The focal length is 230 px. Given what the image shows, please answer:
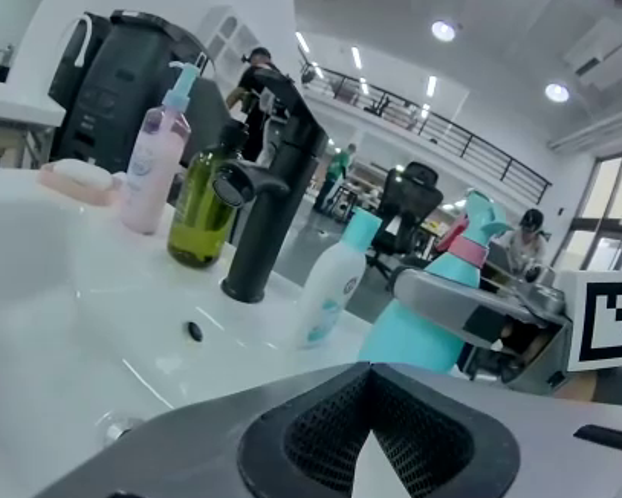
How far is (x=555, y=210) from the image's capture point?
3.286m

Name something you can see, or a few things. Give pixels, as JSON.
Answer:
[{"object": "pink bottle", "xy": [149, 174]}]

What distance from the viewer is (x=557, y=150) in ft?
10.542

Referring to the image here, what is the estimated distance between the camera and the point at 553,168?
330.4 cm

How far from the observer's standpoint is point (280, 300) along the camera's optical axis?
0.253 meters

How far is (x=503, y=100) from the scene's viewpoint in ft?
11.906

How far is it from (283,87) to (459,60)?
6.323 meters

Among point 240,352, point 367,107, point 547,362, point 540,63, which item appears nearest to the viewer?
point 547,362

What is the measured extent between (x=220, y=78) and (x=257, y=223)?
9.734 feet

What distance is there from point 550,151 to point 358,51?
5489 mm

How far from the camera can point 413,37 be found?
151.20 inches

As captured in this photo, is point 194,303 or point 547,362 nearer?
point 547,362

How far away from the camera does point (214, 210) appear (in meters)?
0.231

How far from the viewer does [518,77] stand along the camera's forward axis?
3020 mm

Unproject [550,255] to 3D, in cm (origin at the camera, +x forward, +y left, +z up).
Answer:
(334.9, -511.9, -14.7)

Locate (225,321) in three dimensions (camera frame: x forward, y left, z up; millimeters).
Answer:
(198, 75, -62)

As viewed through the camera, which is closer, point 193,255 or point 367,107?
point 193,255

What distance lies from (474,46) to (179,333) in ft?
20.823
